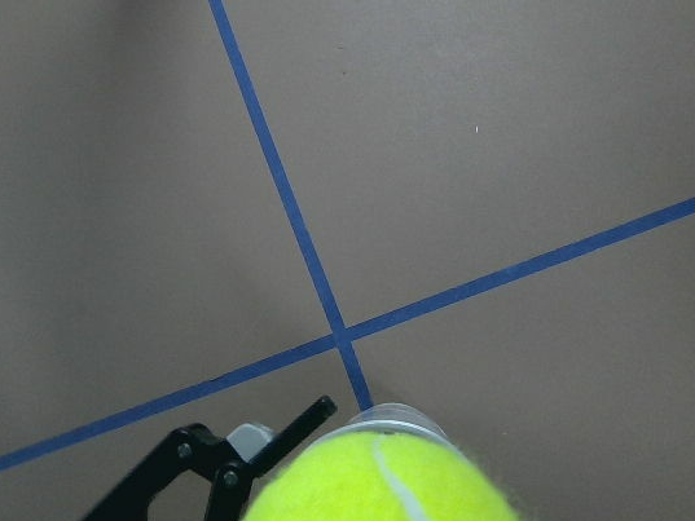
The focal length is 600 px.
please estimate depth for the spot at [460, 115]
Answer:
44.2 centimetres
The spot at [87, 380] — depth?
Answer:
43.6 centimetres
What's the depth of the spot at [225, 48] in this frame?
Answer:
46.8 centimetres
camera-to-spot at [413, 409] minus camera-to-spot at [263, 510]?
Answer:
27.0 centimetres
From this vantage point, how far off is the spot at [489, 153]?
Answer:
43.5 centimetres
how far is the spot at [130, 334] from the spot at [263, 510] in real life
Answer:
33.3 centimetres
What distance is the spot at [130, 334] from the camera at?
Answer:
43.9 centimetres
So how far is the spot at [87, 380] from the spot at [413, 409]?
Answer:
24.0 centimetres
